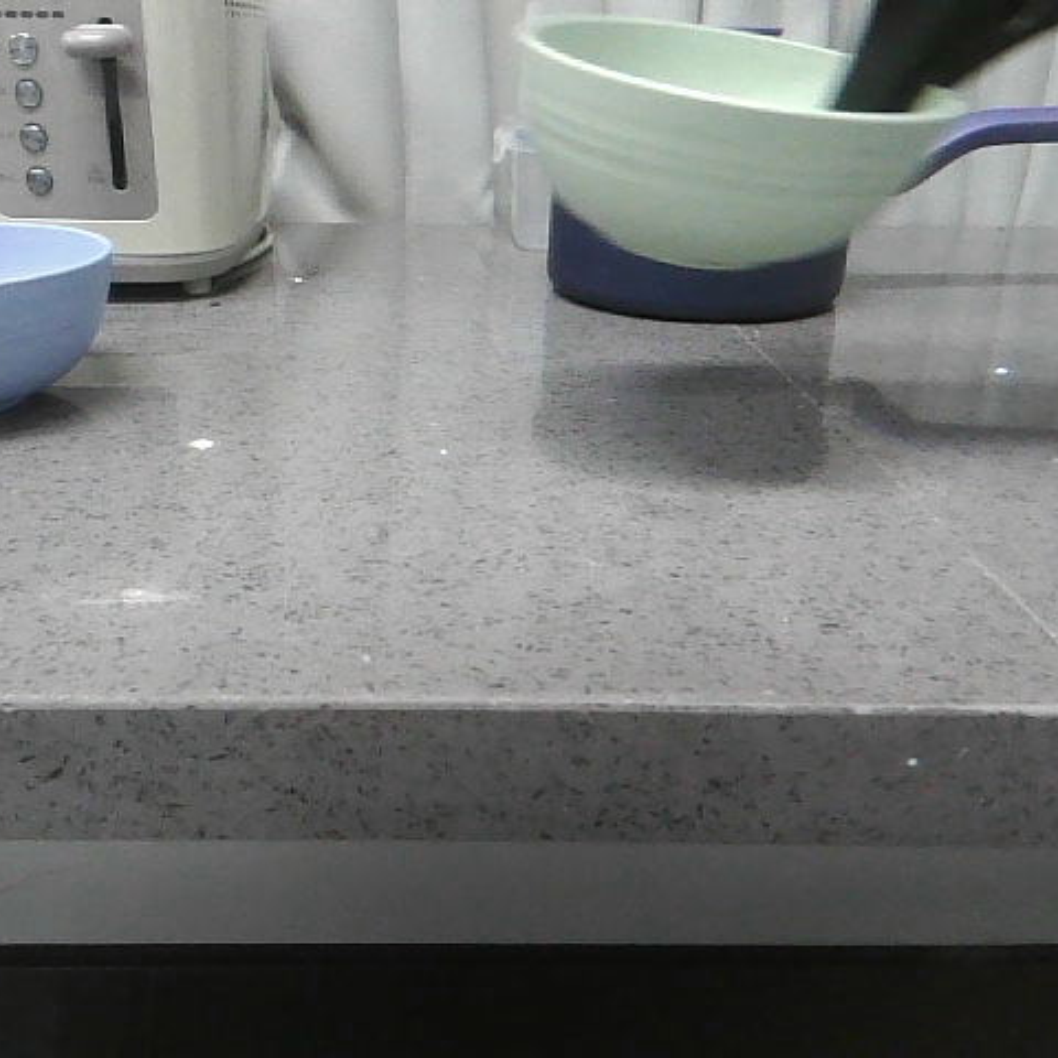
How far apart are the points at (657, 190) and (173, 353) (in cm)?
33.9
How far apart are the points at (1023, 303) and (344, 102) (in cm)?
54.7
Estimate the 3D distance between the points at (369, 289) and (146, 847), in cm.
67.1
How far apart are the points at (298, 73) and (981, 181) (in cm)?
53.7
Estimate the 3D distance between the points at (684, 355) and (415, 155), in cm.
34.9
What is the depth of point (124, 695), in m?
0.244
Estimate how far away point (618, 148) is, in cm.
31.7
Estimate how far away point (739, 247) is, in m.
0.318
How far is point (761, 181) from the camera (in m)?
0.299
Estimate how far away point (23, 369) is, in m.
0.389
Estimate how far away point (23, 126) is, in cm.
54.2
